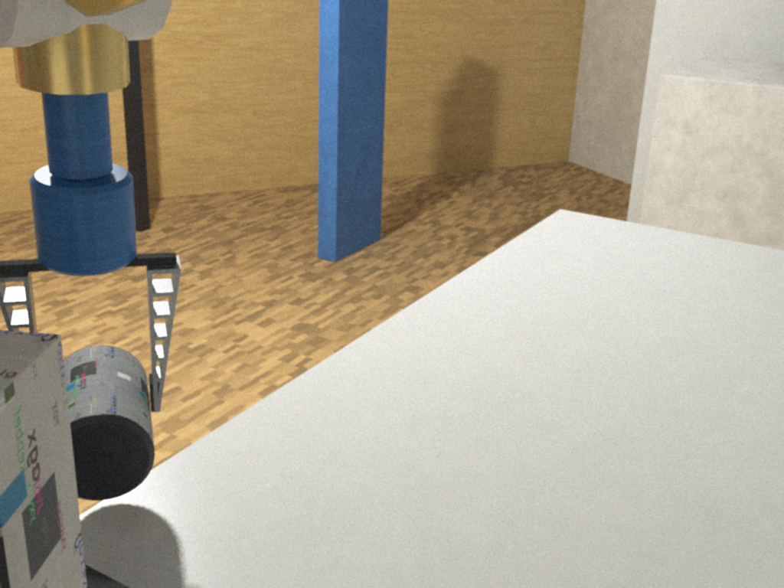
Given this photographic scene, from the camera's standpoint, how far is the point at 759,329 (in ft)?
3.613

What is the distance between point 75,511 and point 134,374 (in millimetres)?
377

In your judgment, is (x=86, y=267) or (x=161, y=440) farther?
(x=161, y=440)

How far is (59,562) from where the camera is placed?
1.113 ft

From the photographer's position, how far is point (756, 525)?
732mm

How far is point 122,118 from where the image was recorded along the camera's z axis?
3599 millimetres

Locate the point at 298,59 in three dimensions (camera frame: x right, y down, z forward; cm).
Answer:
(-38.8, -97.1, 383.2)

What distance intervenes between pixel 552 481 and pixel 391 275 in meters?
2.270

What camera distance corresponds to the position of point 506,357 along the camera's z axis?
100.5 cm

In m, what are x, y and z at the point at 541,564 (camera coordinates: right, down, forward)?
(0.110, 0.198, 0.678)

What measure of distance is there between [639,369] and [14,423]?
793mm

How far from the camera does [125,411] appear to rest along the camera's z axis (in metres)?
0.660

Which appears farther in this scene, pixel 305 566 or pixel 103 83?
pixel 305 566

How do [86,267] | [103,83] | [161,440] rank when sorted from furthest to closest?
[161,440], [86,267], [103,83]

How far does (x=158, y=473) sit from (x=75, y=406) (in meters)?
0.135

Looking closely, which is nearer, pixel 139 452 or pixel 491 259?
pixel 139 452

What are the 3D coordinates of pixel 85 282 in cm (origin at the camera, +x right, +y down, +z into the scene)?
(-95.2, -3.4, 287.5)

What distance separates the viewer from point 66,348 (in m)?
2.435

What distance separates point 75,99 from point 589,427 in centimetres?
53.9

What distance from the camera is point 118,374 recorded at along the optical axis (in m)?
0.702

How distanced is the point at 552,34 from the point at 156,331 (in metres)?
3.974

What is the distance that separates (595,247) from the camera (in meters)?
1.367

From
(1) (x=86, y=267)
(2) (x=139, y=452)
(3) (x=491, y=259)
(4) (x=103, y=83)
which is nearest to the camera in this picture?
(4) (x=103, y=83)
